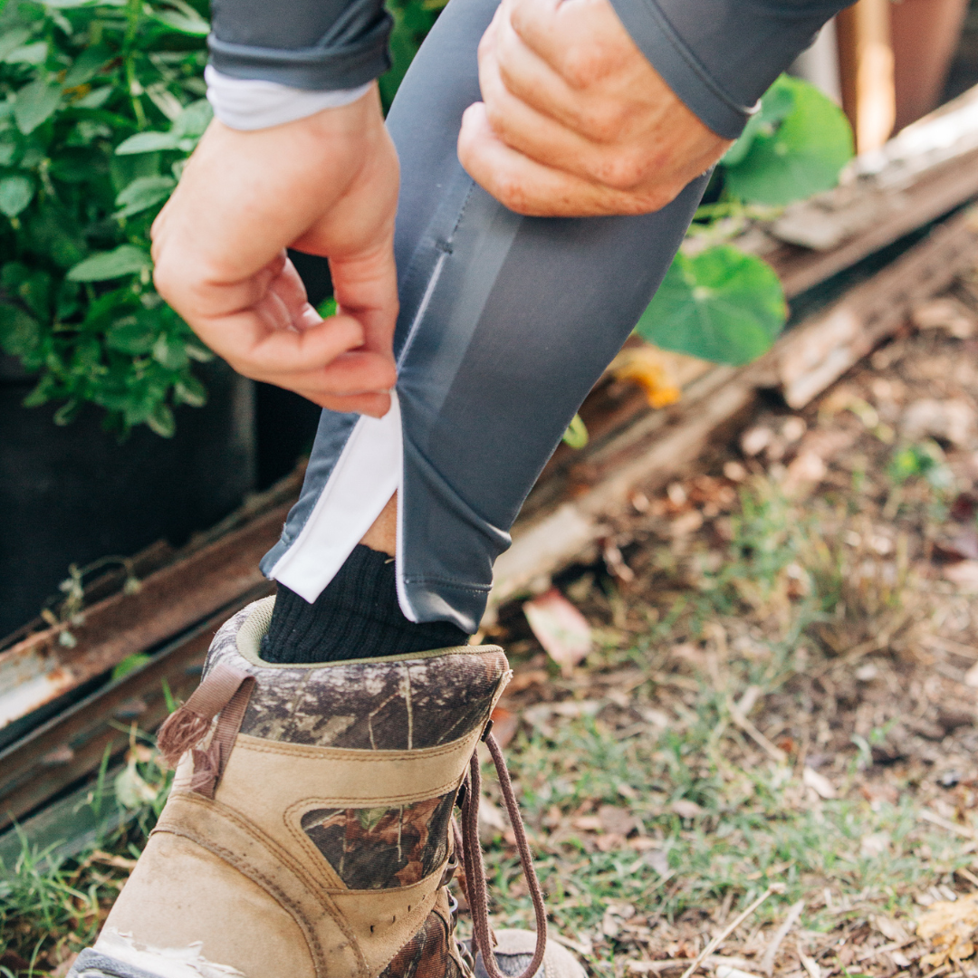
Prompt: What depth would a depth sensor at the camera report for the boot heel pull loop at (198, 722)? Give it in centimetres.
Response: 67.1 cm

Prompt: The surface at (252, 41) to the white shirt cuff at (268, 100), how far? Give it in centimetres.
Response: 2.4 cm

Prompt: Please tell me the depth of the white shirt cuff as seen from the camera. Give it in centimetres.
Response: 53.9 cm

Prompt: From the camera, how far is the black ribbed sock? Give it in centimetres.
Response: 68.1 cm

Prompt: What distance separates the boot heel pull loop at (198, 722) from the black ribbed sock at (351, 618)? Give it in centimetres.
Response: 9.1 cm

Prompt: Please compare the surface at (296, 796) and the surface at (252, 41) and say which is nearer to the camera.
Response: the surface at (252, 41)

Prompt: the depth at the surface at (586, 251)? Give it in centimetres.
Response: 62.8 cm

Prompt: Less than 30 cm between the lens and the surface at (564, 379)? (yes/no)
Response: no

